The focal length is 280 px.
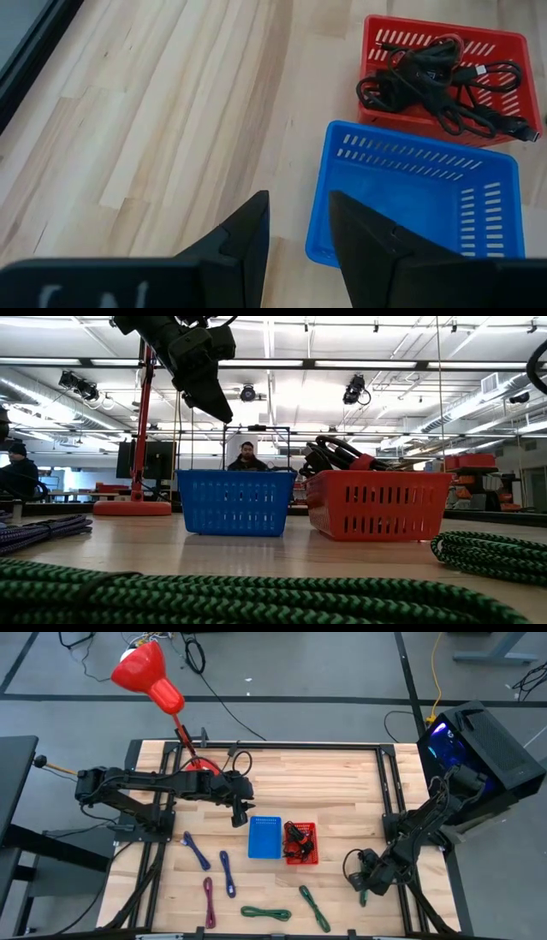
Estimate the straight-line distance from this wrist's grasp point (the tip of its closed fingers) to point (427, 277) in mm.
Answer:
63

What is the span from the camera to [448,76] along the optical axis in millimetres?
208

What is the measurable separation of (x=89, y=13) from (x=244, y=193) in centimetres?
31.3

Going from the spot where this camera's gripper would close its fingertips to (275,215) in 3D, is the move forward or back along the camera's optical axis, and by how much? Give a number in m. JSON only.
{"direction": "forward", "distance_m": 0.153}

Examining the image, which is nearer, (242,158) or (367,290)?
(367,290)

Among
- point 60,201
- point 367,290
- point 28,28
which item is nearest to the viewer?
point 367,290

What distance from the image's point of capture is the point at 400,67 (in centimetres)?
23.2

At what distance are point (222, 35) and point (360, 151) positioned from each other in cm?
21.9

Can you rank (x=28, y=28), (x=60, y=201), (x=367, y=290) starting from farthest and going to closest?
(x=28, y=28) → (x=60, y=201) → (x=367, y=290)

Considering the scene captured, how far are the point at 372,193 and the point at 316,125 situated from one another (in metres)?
0.090

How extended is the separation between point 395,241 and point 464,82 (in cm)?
24.9

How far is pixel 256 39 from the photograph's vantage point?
335mm

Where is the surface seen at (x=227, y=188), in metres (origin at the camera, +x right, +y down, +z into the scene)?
(-0.048, 0.031, 0.272)

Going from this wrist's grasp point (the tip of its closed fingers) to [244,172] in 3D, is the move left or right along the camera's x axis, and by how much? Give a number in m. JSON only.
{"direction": "left", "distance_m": 0.041}

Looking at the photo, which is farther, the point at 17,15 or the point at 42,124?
the point at 17,15

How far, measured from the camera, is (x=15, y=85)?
0.298 meters

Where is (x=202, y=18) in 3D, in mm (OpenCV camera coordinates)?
(-93, -173, 346)

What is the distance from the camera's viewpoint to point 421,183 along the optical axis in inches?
10.63

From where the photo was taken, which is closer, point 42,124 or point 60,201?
point 60,201

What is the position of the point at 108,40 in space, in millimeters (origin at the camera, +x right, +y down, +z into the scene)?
(-204, -142, 335)

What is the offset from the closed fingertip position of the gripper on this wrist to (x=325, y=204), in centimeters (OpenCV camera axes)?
(3.6, 2.6, 15.2)

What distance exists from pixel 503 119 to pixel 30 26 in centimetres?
49.4

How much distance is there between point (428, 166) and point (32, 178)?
38.5 centimetres

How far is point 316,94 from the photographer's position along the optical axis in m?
0.308

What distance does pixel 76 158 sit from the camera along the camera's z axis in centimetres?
28.2

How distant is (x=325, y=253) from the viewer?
206 mm

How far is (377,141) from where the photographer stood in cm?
23.7
